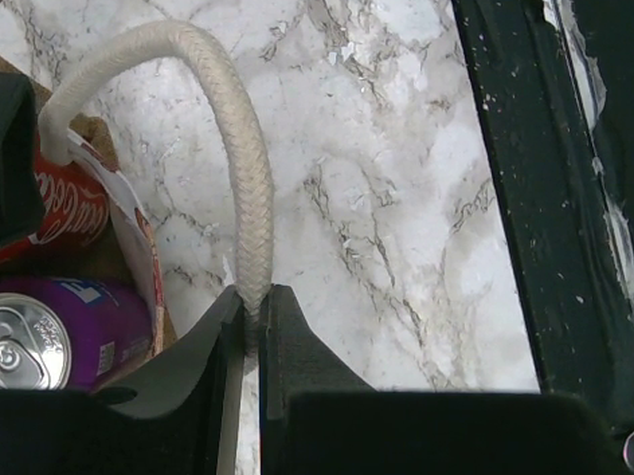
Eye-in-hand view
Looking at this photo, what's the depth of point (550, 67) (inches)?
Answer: Depth: 13.6 in.
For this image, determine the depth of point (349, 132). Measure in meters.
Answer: It's 0.337 m away.
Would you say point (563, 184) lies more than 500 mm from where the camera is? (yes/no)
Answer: no
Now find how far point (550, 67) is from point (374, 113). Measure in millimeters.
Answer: roughly 118 mm
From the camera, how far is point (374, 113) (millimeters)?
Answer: About 338 mm.
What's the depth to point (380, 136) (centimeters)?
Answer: The depth is 33.8 cm.
